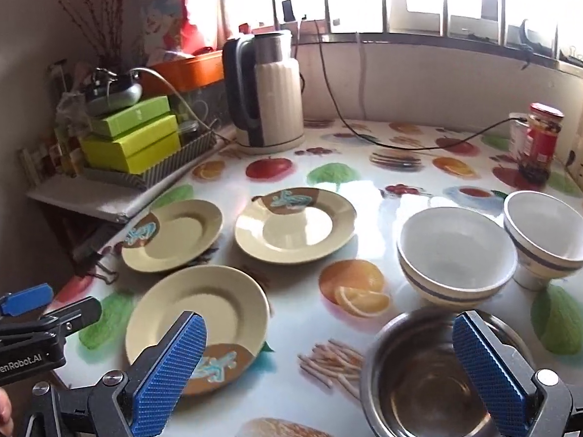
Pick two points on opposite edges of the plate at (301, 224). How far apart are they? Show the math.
Actual size ~ 14.2 cm
Edge pixels: (235, 226), (354, 226)
Size in pixels = 354 - 235 = 119 px
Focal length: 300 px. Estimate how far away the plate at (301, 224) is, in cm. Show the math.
Depth = focal length * actual size / size in pixels = 300 * 14.2 / 119 = 35.8 cm
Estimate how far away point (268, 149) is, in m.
0.562
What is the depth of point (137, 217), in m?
0.422
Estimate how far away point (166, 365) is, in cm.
7.6
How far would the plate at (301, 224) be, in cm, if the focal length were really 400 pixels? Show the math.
Depth = focal length * actual size / size in pixels = 400 * 14.2 / 119 = 47.7 cm
